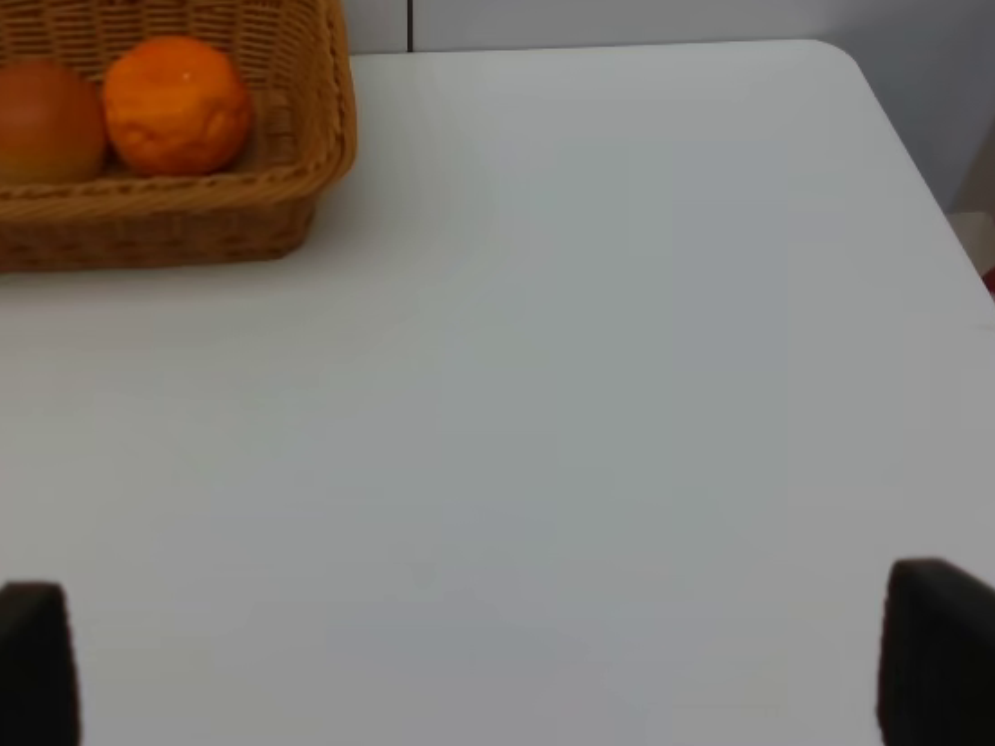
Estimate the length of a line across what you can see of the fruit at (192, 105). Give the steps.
Real span ≈ 6.9 cm
Edge pixels: (105, 105), (251, 105)
Span in the image = 251 − 105 = 146 px
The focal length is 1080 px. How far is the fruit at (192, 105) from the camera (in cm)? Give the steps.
Depth = focal length × real span / span in the image = 1080 × 6.9 / 146 = 51.0 cm
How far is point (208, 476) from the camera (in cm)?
44.7
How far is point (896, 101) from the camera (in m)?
0.70
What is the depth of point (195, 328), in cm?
50.2
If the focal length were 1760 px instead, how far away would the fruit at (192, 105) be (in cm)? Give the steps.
Depth = focal length × real span / span in the image = 1760 × 6.9 / 146 = 83.2 cm
